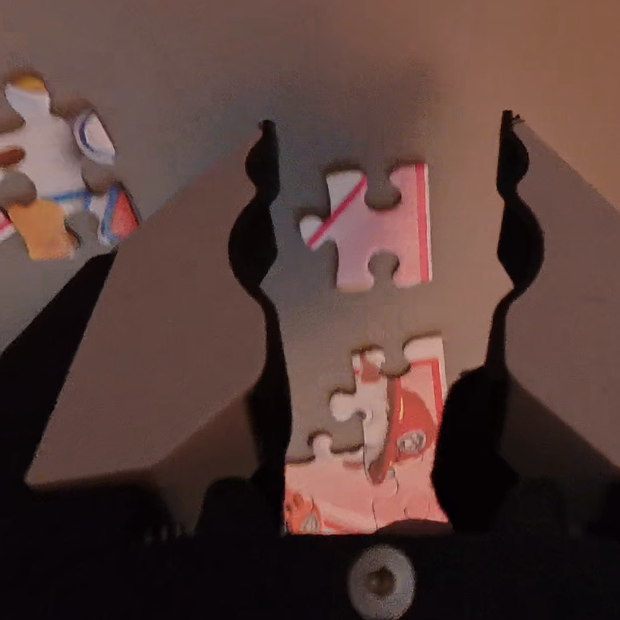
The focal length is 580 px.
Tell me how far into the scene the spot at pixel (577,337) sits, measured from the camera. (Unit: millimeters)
76 mm
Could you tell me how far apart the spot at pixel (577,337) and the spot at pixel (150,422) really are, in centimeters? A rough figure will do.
5 cm
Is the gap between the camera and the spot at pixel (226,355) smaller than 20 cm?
yes
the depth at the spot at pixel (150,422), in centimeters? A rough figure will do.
7 cm
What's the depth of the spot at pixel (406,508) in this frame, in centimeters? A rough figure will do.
25 cm
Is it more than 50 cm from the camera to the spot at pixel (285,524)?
no
